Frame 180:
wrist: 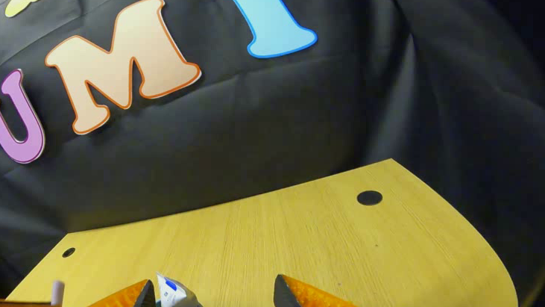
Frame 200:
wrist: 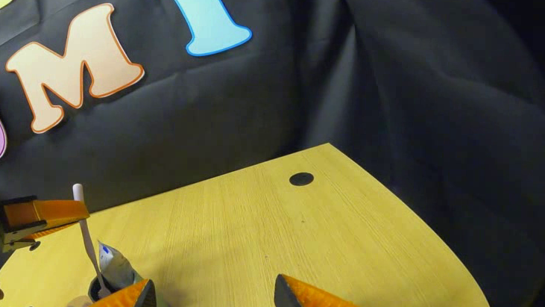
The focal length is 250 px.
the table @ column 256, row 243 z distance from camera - 13.6 inches
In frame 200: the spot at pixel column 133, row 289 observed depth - 4.0 inches
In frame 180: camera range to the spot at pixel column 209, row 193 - 22.5 inches
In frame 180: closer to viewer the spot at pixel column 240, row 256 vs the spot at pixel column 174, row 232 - The spot at pixel column 240, row 256
